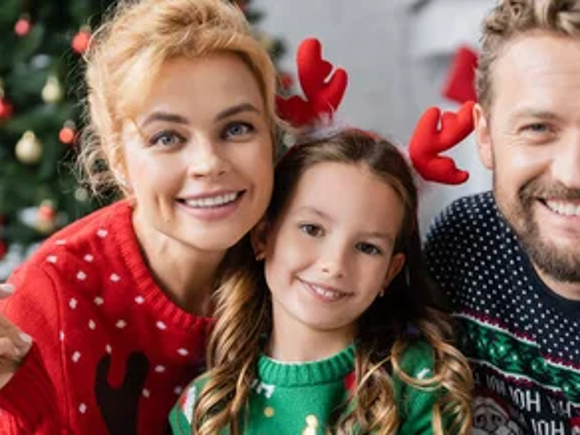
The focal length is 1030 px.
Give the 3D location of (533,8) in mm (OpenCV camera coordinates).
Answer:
(315, -270, 1320)

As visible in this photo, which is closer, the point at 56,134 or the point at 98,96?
the point at 98,96

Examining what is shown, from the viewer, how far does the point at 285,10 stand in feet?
12.6

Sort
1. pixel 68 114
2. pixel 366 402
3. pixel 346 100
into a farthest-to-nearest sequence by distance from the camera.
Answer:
pixel 346 100 → pixel 68 114 → pixel 366 402

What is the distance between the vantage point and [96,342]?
5.04 feet

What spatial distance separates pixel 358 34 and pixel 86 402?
2.64 m

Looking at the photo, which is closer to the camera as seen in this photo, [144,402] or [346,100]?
[144,402]

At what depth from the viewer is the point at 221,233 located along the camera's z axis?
4.76ft

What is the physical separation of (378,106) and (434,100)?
8.4 inches

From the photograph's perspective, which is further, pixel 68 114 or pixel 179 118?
pixel 68 114

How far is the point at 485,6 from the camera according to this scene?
11.7ft

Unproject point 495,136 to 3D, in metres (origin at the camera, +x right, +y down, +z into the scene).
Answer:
(0.28, -0.11, 1.37)

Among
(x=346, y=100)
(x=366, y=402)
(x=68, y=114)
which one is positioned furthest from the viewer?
(x=346, y=100)

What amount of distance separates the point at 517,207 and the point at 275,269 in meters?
0.35

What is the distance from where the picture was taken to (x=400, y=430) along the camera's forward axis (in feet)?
4.59

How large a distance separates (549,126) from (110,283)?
0.69m

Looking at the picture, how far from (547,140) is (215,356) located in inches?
22.8

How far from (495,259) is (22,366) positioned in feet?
2.26

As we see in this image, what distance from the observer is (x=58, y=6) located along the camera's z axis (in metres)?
2.68

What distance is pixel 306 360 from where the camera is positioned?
1472mm

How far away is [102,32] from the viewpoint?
1.61 meters

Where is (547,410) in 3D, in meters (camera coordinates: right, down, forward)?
(0.36, 0.27, 1.43)

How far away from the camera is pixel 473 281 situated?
4.99ft
